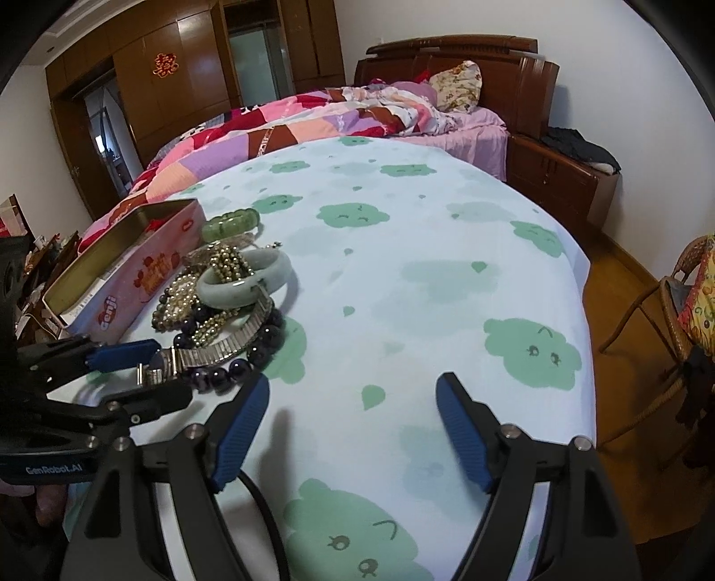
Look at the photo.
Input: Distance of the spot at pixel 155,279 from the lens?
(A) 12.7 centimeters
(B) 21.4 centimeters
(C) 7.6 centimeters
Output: B
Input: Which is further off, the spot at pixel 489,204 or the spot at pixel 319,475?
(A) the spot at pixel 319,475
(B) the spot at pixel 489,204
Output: B
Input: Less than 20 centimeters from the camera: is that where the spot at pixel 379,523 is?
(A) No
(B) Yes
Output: B
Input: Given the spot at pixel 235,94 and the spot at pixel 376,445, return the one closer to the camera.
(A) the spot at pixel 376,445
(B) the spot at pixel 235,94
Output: A
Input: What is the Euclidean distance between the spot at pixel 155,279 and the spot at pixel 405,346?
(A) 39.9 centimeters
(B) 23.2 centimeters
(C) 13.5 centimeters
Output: B
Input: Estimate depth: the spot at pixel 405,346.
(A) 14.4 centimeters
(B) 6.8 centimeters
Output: A
